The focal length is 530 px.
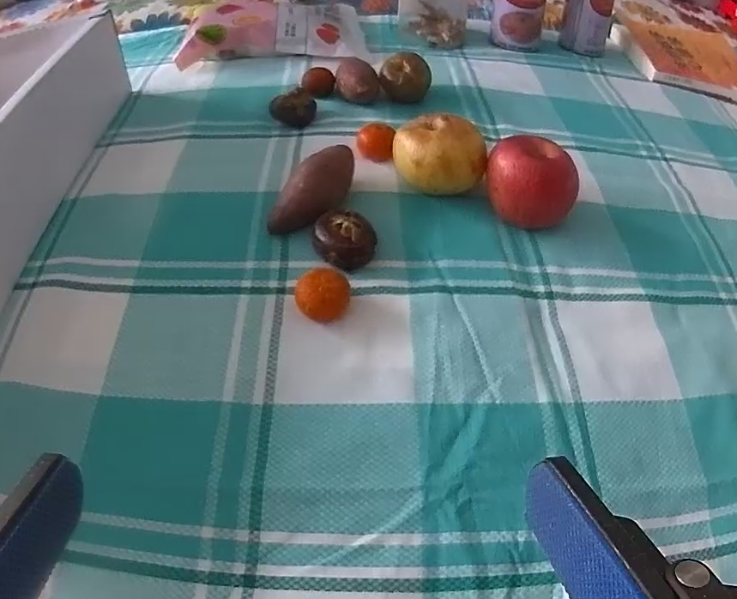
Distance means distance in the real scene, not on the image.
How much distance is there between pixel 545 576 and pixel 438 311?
0.537 ft

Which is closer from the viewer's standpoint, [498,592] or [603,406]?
[498,592]

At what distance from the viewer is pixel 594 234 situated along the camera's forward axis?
1.212ft

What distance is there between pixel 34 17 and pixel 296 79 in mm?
962

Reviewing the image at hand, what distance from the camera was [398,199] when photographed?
383 millimetres

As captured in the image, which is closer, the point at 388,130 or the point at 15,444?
the point at 15,444

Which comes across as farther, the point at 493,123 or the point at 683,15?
the point at 683,15

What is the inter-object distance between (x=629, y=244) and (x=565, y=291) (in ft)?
0.272

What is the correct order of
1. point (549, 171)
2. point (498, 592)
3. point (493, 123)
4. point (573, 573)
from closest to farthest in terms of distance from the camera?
point (573, 573), point (498, 592), point (549, 171), point (493, 123)

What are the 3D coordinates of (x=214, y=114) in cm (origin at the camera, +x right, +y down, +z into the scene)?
(-14.0, -17.3, 45.8)

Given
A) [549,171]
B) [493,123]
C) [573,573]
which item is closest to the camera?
[573,573]

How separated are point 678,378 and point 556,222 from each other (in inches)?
5.44

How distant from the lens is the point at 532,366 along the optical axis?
0.962 ft

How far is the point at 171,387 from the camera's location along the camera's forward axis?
0.277 m

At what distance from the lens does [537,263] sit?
347 millimetres

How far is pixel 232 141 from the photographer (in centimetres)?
42.9

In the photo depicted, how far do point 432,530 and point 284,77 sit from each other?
1.479ft

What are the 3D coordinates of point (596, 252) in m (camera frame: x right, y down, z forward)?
(0.166, -0.034, 0.358)

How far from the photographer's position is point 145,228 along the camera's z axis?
0.358 meters

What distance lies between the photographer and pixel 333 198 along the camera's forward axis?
356 millimetres

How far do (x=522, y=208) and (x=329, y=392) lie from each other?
179 millimetres

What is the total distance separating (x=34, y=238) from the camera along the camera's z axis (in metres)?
0.342

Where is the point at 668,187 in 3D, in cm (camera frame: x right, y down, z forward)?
(27.3, -10.0, 41.6)
